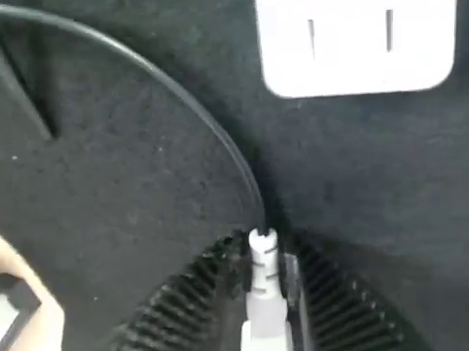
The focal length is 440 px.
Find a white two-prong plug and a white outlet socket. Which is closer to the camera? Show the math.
White two-prong plug: at (267, 314), depth ~ 13.0 cm
White outlet socket: at (358, 26), depth ~ 9.4 cm
Comparison: 9.4 < 13.0
Answer: white outlet socket
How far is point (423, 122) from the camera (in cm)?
10.5
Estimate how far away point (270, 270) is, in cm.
12.6
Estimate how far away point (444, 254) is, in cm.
12.3
